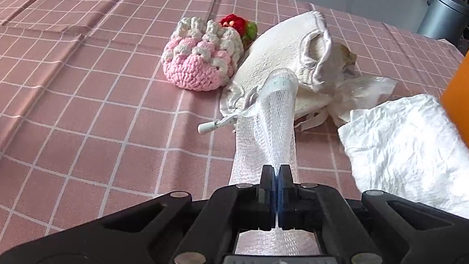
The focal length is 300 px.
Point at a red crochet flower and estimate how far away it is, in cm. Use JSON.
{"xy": [234, 21], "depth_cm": 34.9}
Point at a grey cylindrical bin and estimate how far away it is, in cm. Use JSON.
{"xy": [447, 17], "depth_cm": 137.6}
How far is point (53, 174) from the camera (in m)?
0.188
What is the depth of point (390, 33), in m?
0.582
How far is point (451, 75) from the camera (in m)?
0.510
